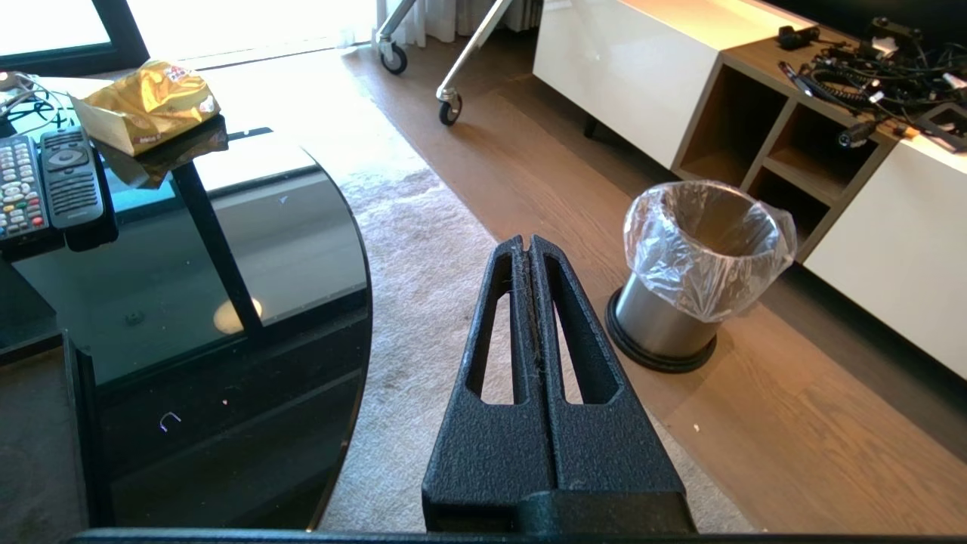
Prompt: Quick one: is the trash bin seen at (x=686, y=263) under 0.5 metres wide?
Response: Yes

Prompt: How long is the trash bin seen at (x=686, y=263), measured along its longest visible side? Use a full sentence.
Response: From one end to the other, the trash bin seen at (x=686, y=263) is roughly 0.360 metres.

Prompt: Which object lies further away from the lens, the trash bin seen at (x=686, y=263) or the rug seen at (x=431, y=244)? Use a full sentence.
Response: Of the pair the trash bin seen at (x=686, y=263) and the rug seen at (x=431, y=244), the one farther out is the rug.

